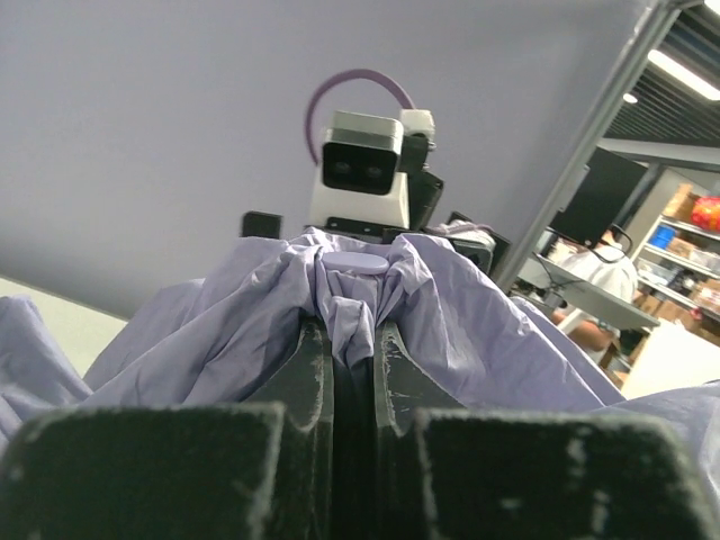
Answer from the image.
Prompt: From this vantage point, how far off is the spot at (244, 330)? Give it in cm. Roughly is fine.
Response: That's 13 cm.

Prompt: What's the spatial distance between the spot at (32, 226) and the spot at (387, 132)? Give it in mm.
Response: Around 858 mm, point to point.

